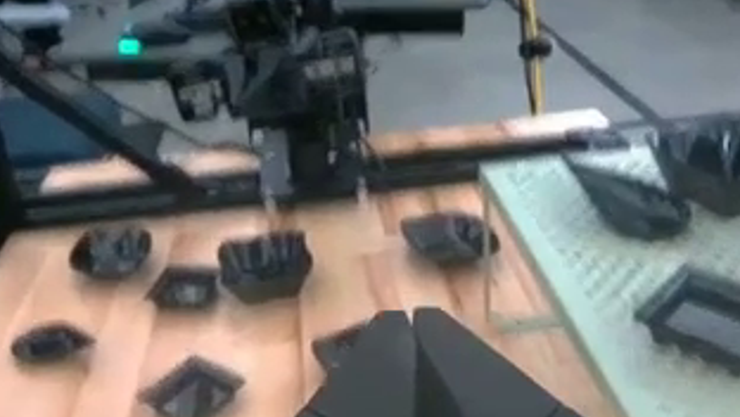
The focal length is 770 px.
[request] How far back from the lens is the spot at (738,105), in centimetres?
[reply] 316.7 centimetres
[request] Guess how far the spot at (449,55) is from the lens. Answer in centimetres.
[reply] 398.8 centimetres
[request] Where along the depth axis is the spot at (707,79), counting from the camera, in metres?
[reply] 3.465 metres
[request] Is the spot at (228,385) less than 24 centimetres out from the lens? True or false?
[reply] False
